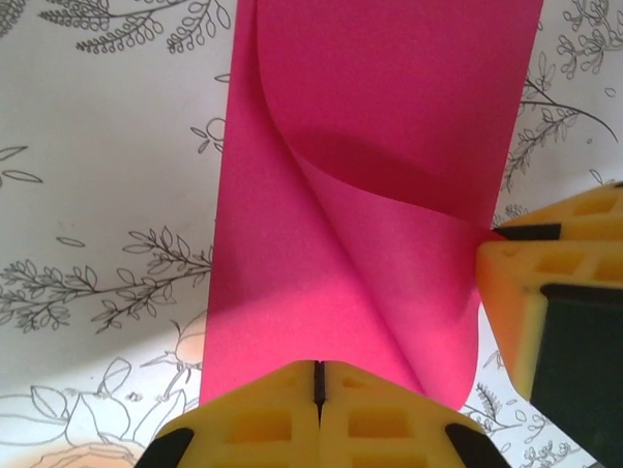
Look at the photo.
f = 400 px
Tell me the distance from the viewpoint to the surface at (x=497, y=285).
around 10.6 centimetres
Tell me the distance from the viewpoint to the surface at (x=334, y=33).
around 10.5 centimetres
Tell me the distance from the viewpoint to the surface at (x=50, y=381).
around 10.0 centimetres
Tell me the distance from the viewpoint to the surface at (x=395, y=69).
around 11.4 centimetres
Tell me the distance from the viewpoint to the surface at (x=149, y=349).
around 10.8 centimetres
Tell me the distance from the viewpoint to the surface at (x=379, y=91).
around 11.4 centimetres
